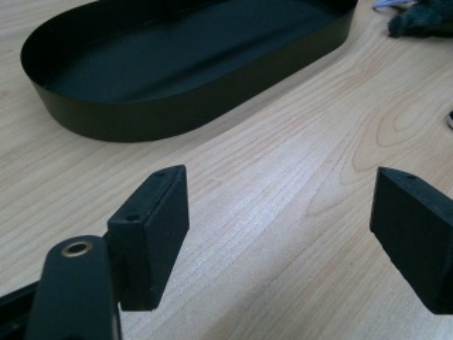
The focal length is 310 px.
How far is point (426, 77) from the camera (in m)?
0.252
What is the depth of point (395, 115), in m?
0.218
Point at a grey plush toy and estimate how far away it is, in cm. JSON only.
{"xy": [432, 17], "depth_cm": 28.0}
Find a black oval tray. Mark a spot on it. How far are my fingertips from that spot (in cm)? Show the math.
Where the fingertips would meet: at (276, 190), depth ≈ 11.4 cm
Black oval tray: at (140, 67), depth ≈ 24.4 cm
Ahead = object depth − fingertip depth = 24.4 − 11.4 = 13.0 cm
Right of the fingertips ≈ -9.7 cm
Down from the fingertips ≈ -8.9 cm
Distance = √(ahead² + right² + down²) = √(13.0² + (-9.7)² + (-8.9)²) = 18.5 cm
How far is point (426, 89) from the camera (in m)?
0.240
